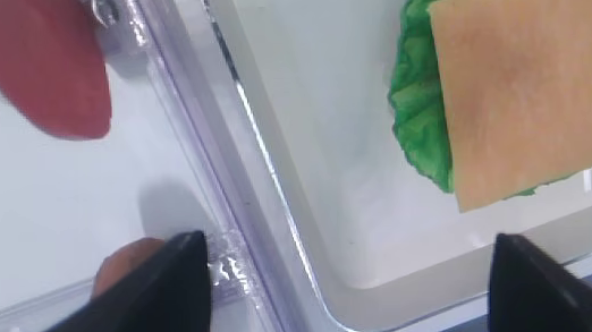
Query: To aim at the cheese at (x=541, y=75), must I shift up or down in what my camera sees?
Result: It has to go up to point at the cheese at (x=541, y=75).
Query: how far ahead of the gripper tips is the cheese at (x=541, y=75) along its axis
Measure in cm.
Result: Approx. 10 cm.
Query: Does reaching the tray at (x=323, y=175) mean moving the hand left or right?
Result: My answer: left.
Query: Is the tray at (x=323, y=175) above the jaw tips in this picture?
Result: Yes.
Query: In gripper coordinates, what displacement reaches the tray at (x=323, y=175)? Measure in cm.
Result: The TCP reaches the tray at (x=323, y=175) after a tool-frame translation of 1 cm to the left, 5 cm down and 14 cm forward.
